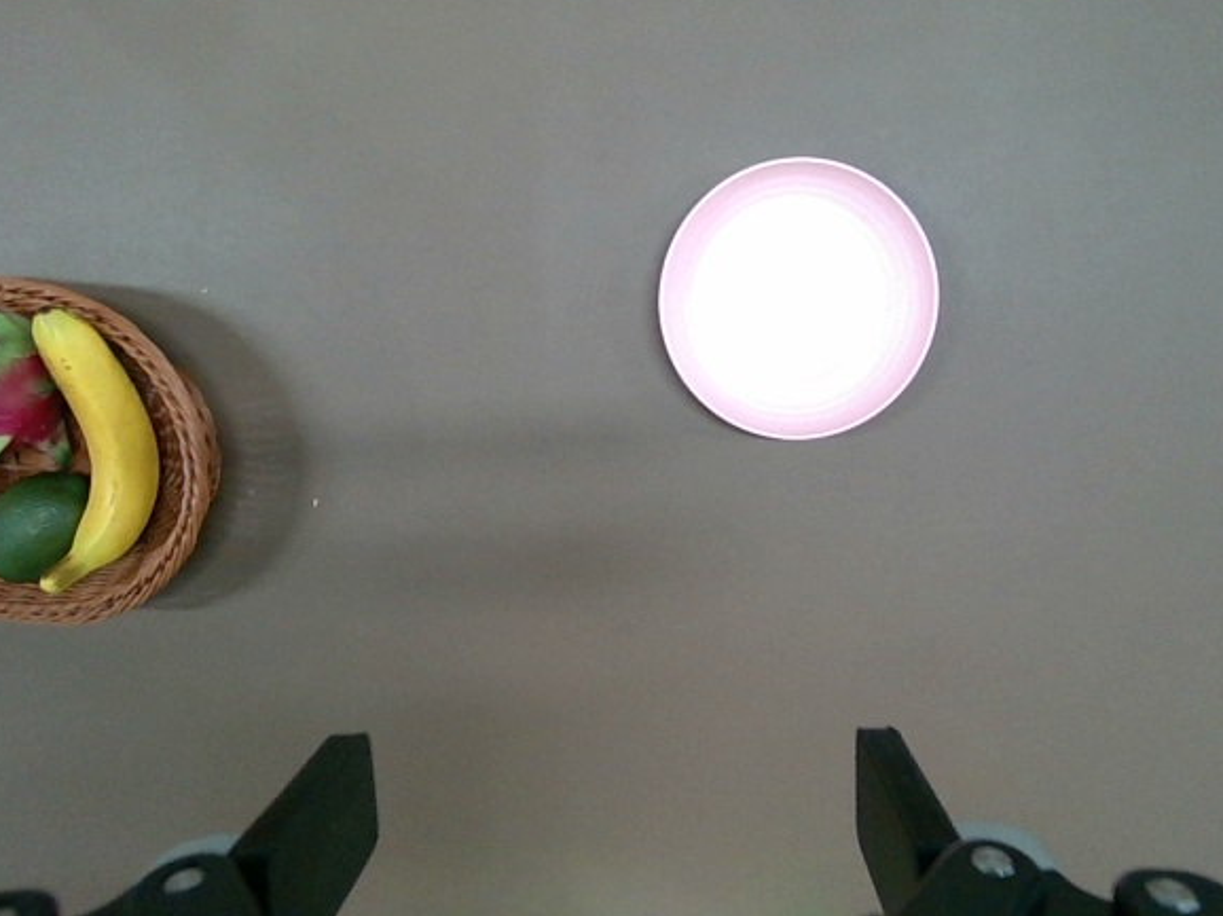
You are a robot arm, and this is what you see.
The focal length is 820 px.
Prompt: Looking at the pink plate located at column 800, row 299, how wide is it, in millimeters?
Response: Around 198 millimeters across.

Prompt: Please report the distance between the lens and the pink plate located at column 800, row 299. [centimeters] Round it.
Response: The pink plate located at column 800, row 299 sits about 59 centimeters away.

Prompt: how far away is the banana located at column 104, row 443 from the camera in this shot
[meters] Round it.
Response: Around 0.56 meters.

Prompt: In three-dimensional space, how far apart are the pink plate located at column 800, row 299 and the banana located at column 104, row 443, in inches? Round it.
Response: Approximately 20 inches.

